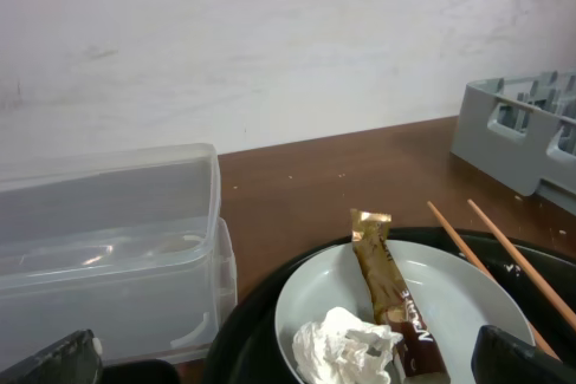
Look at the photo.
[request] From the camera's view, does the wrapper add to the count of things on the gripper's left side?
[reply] no
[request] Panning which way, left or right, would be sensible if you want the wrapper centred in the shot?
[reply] right
